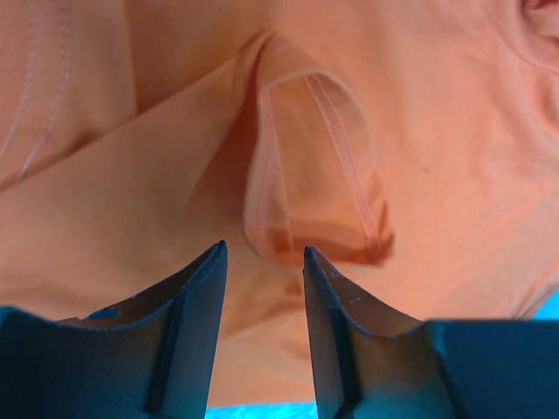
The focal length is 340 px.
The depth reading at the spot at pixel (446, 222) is 0.248 meters.
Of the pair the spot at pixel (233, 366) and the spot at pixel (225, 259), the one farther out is the spot at pixel (233, 366).
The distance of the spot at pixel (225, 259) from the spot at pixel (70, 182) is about 0.065 meters.
